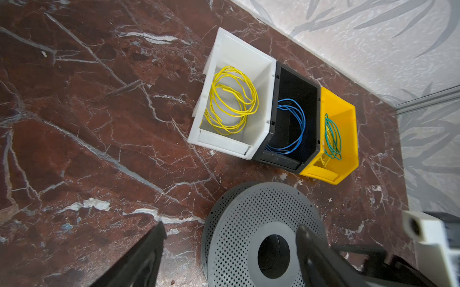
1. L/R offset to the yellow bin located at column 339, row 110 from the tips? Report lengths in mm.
281 millimetres right
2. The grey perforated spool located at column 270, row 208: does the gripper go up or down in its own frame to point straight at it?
Down
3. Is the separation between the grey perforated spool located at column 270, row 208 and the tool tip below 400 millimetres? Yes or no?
Yes
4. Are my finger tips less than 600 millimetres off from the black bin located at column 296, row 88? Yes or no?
Yes
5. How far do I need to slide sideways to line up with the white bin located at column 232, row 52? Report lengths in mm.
10 millimetres right
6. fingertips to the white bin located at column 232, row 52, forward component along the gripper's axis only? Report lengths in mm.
272 millimetres
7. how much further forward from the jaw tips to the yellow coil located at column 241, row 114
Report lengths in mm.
215 millimetres
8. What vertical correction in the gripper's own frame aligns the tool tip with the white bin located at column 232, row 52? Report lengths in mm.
94 millimetres up
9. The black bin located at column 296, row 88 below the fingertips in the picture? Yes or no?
No
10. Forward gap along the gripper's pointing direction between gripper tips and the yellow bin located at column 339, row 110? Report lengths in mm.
330 millimetres
